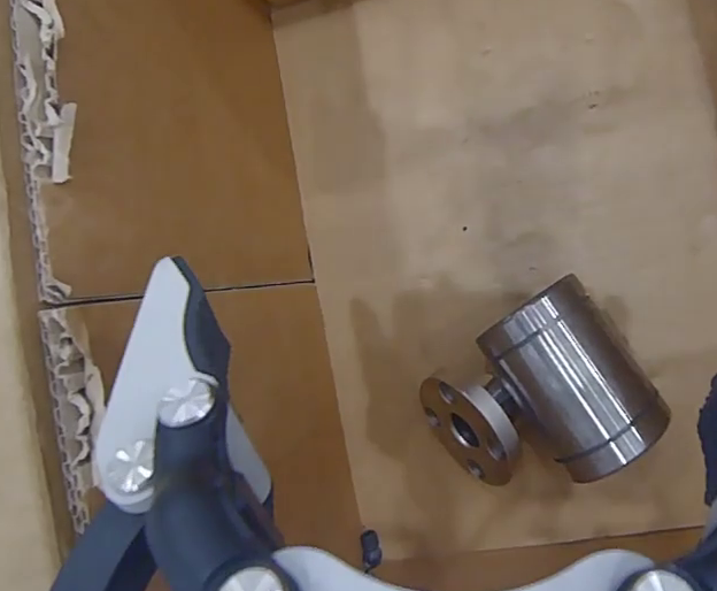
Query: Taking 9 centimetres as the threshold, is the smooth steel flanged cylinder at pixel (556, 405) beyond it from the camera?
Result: Yes.
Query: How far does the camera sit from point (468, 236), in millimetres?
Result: Roughly 262 millimetres.
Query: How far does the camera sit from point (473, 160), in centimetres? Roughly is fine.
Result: It's 26 centimetres away.
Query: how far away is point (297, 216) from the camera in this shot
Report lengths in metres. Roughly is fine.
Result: Approximately 0.28 metres.
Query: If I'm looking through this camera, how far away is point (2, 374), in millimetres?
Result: Close to 148 millimetres.
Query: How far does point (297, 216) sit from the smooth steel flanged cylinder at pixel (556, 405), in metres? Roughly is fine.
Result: About 0.15 metres apart.
